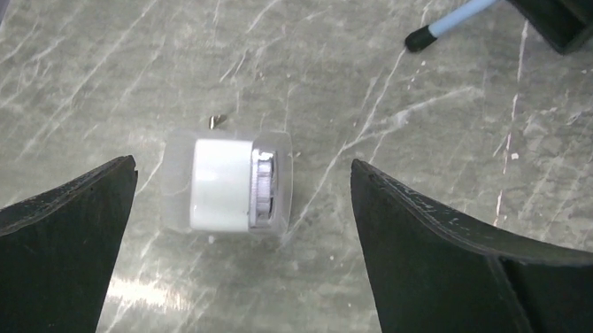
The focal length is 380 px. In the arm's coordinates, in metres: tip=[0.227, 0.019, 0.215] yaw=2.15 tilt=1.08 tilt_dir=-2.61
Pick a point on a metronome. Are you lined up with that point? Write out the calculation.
Metronome: at (227, 185)
Spot straight below the gripper: (240, 168)
Error right in the picture ≈ -0.005 m
Error up in the picture ≈ -0.008 m
Picture right, in the arm's axes = (cos(yaw), sin(yaw)) = (cos(2.15), sin(2.15)) = (-0.547, 0.837)
Picture up, in the arm's axes = (-sin(yaw), cos(yaw)) = (-0.837, -0.547)
Move = error right × picture right + error up × picture up = -0.005 × (-0.547, 0.837) + (-0.008) × (-0.837, -0.547) = (0.009, 0.000) m
New position = tip + move = (0.227, 0.019) + (0.009, 0.000) = (0.236, 0.019) m
Length of the move = √(0.009² + 0.000²) = 0.009 m
Lined up (within 0.02 m)? 0.009 < 0.02, so yes
